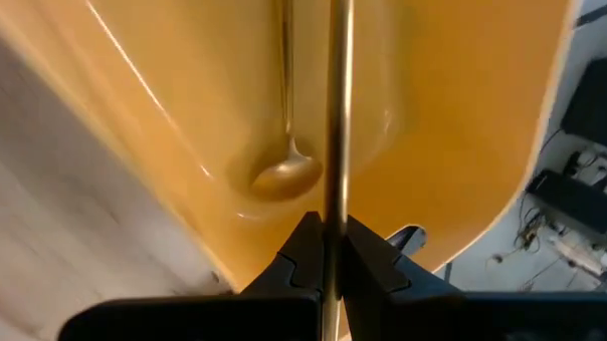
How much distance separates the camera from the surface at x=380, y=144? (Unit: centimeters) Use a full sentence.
Looking through the camera, the surface at x=380, y=144 is about 19.1cm away.
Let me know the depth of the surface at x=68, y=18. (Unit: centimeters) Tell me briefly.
Measured from the camera, the surface at x=68, y=18 is 10.3cm away.
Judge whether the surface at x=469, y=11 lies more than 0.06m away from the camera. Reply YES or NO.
YES
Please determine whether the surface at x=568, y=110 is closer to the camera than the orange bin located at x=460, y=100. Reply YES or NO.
NO
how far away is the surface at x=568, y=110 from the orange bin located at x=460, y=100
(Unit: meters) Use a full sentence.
The direct distance between the orange bin located at x=460, y=100 and the surface at x=568, y=110 works out to 2.766m.
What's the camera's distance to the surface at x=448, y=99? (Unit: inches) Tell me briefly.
From the lens, the surface at x=448, y=99 is about 6.2in away.
